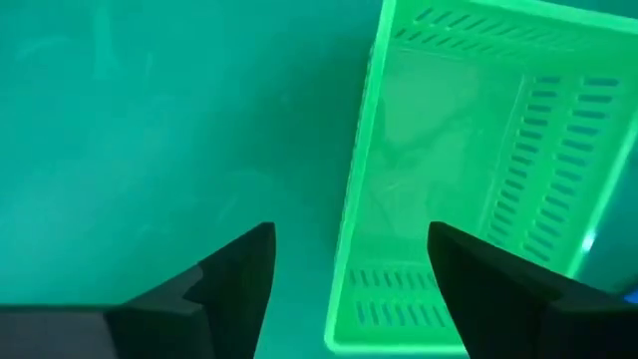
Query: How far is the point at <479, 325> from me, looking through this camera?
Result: 7.7 cm.
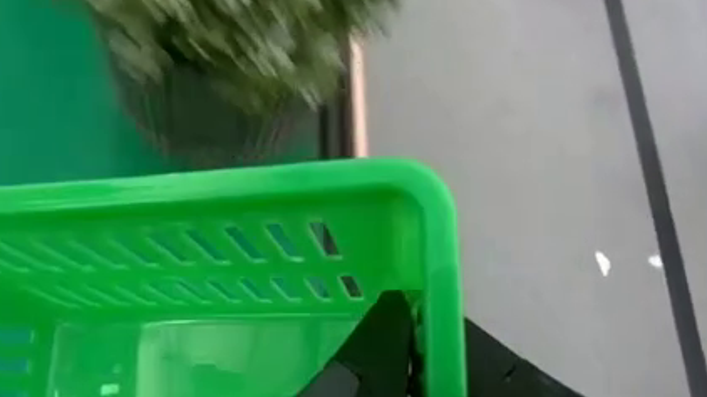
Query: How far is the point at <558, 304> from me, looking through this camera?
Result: 133.5 cm.
